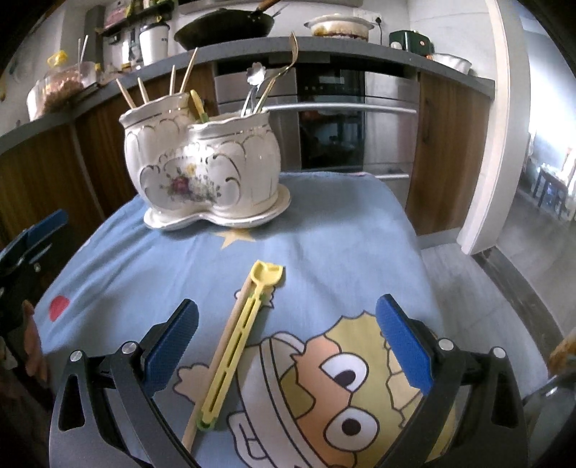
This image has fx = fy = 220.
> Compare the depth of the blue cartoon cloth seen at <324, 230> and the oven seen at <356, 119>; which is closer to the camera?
The blue cartoon cloth, by the look of it.
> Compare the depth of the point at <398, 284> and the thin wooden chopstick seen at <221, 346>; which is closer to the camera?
The thin wooden chopstick seen at <221, 346>, by the look of it.
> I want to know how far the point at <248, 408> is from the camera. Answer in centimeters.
9.7 centimeters from the camera.
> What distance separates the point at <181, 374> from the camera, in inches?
That's 4.4 inches.
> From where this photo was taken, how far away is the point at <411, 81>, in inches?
I'd say 18.4 inches.
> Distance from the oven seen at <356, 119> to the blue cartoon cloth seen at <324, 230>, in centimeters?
Estimated: 47.5 centimeters.
